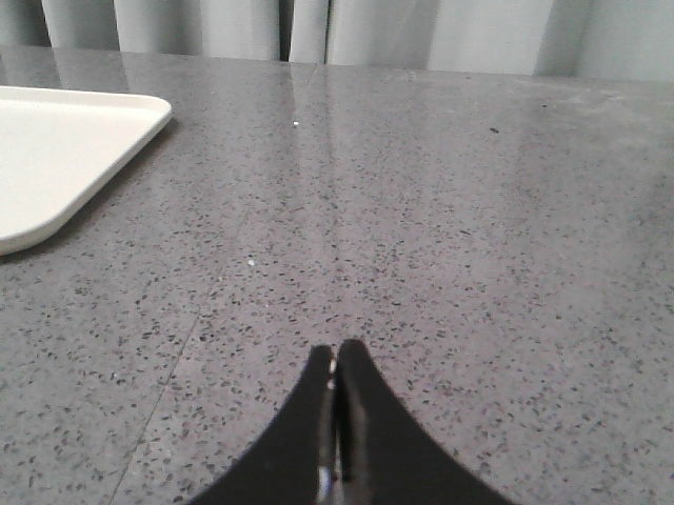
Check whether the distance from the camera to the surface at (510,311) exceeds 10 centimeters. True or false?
True

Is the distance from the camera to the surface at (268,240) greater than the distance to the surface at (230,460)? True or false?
True

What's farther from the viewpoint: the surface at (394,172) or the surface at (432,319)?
surface at (394,172)

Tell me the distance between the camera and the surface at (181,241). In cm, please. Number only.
26.7

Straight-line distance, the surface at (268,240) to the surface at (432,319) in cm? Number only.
9.7

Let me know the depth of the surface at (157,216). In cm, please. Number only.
28.7

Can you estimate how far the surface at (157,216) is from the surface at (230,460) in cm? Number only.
16.3

